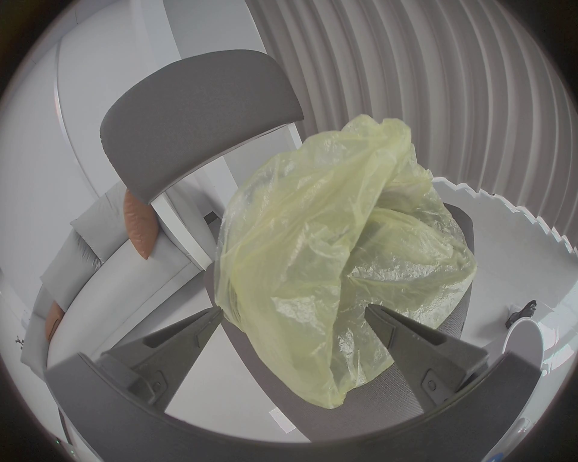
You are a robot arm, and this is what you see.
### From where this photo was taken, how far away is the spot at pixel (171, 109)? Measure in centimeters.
16.5 cm

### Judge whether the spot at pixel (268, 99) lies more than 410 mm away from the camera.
no

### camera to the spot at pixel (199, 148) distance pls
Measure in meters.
0.209 m

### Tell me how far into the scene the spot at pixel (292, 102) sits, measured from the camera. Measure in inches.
11.3 in

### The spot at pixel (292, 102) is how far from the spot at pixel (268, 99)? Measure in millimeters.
61 mm

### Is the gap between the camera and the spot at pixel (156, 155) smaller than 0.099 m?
no

